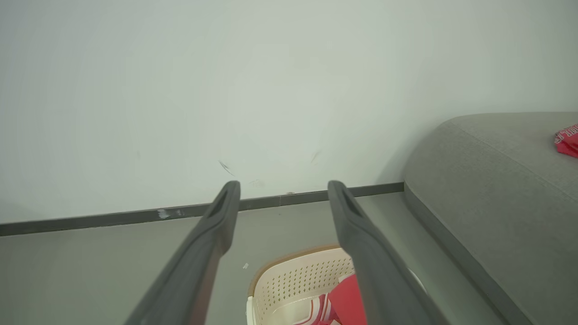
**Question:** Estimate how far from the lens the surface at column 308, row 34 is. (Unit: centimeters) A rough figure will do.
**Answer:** 45 cm

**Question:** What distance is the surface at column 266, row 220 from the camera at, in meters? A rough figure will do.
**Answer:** 0.69 m

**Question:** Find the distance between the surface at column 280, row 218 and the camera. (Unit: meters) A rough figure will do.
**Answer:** 0.70 m

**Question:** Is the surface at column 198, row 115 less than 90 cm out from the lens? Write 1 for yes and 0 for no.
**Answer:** 1

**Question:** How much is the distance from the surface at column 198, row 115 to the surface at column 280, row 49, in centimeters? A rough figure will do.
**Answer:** 23 cm

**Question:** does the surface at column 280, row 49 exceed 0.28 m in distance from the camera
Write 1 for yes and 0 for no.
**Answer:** 1

